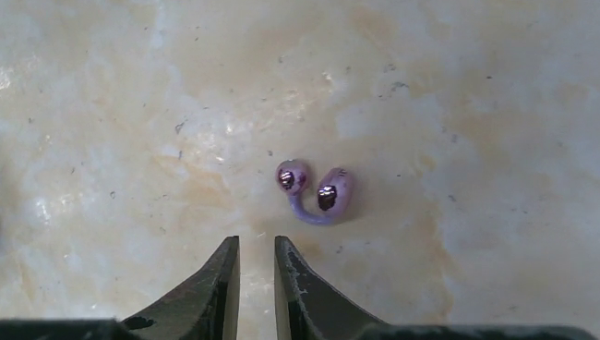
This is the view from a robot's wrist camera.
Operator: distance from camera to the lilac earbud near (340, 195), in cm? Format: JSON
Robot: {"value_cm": 15.4}
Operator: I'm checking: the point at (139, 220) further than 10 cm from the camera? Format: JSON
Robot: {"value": true}
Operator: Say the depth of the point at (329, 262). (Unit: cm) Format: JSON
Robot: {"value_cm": 16.4}
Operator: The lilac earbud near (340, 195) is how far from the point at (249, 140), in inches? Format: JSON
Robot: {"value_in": 1.7}
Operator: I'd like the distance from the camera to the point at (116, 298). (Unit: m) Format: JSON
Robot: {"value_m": 0.183}
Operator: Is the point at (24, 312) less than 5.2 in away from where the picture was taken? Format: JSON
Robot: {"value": false}
